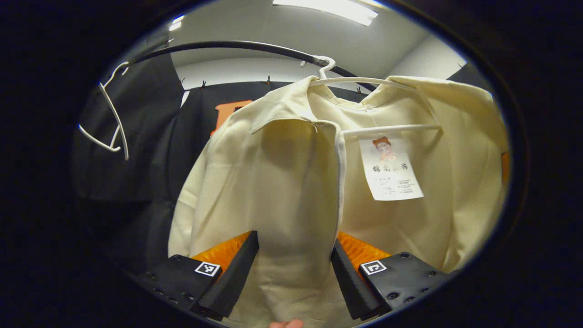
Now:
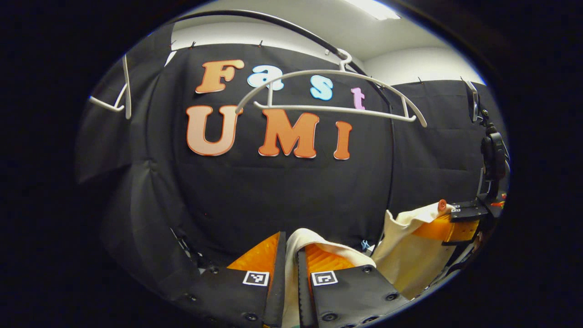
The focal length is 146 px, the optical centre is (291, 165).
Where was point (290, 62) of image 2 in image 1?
hidden
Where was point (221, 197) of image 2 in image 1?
hidden
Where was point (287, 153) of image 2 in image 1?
hidden
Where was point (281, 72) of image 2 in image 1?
hidden
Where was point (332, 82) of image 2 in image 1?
hidden
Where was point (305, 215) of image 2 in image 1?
hidden
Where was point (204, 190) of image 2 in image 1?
hidden
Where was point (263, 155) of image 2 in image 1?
hidden
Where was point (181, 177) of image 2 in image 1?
hidden
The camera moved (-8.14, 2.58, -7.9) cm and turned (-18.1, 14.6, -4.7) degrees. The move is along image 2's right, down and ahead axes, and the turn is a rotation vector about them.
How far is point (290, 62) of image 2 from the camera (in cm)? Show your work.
In image 1: hidden, so can't triangulate
Estimated depth ≈ 73.2 cm
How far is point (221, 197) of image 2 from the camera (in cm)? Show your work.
In image 1: hidden, so can't triangulate
Estimated depth ≈ 70.9 cm
